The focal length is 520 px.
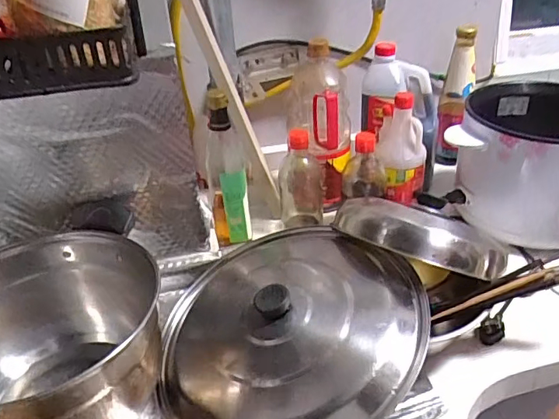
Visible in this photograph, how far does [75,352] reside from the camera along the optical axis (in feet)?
2.298

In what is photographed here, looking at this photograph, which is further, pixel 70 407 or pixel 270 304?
pixel 270 304

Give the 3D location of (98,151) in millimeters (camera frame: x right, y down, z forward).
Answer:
(-232, -74, 680)

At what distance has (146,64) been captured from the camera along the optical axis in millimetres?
628

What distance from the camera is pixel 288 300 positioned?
23.95 inches

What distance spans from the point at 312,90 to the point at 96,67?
437 millimetres

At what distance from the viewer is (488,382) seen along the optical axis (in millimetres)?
613

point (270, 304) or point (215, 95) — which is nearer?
point (270, 304)

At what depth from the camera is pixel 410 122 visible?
2.699 ft

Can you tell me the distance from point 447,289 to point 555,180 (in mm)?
260

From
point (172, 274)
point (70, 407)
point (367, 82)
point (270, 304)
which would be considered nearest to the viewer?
point (70, 407)

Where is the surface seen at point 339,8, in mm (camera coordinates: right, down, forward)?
(110, -367, 951)

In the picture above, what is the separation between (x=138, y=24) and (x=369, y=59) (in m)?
0.492

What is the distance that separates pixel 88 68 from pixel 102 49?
2.1 cm

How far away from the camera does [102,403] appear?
1.692ft

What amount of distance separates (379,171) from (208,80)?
0.323 m

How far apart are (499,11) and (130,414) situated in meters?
0.938

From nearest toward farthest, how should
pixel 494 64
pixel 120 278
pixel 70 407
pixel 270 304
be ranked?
pixel 70 407 → pixel 270 304 → pixel 120 278 → pixel 494 64

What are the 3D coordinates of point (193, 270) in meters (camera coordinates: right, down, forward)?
(-0.127, 0.091, 0.785)

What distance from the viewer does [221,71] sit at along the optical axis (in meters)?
0.824

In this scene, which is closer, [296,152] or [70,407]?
[70,407]

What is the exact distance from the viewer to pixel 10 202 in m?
0.685

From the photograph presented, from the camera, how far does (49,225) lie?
712 millimetres
